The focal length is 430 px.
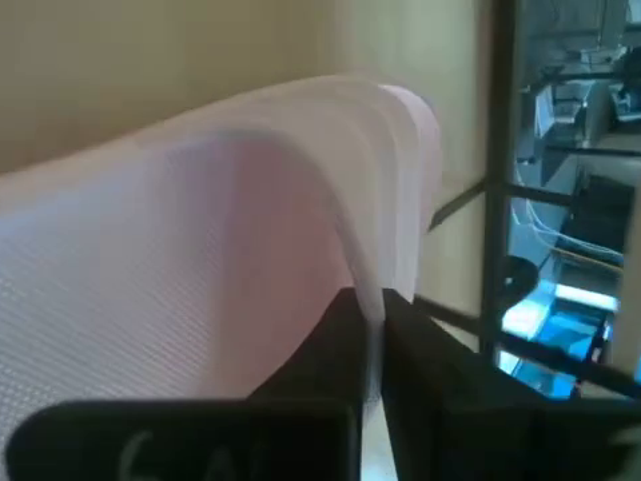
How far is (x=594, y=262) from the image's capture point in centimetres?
406.4

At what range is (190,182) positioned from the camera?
0.15 meters

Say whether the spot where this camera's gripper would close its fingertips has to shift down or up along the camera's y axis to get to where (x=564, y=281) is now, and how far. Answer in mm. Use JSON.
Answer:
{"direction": "down", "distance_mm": 396}

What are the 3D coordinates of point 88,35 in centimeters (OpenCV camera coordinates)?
(-7.0, -6.2, 13.3)

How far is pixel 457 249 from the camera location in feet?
1.26

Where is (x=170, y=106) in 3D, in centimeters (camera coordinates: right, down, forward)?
(-5.4, -4.8, 15.8)

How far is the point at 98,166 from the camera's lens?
0.435 ft

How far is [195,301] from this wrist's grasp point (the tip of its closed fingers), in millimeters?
79

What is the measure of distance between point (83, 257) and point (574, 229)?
188.04 inches

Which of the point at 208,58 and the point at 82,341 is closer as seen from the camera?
the point at 82,341

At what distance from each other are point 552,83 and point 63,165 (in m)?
3.32

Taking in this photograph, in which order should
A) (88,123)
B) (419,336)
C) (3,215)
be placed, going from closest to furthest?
1. (419,336)
2. (3,215)
3. (88,123)

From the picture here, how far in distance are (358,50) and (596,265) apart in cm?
471.9

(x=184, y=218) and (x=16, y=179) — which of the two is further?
(x=184, y=218)

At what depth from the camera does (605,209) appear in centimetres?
426.0

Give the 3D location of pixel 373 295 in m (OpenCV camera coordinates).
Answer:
(0.011, 0.012, 0.093)

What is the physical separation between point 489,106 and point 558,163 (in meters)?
3.30

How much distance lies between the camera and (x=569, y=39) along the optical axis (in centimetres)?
253.1

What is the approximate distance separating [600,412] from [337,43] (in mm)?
212

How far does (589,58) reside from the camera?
8.610ft

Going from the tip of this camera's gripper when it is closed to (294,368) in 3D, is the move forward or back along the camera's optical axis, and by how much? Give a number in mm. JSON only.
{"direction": "back", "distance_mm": 43}

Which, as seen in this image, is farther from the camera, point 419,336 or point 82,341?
point 82,341

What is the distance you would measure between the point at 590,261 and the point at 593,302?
42.7 centimetres

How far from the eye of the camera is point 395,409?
0.09 metres

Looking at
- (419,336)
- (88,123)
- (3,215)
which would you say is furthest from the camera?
(88,123)

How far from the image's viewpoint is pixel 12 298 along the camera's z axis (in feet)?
0.39

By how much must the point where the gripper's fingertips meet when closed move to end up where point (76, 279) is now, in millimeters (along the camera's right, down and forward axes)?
(-87, -7, 22)
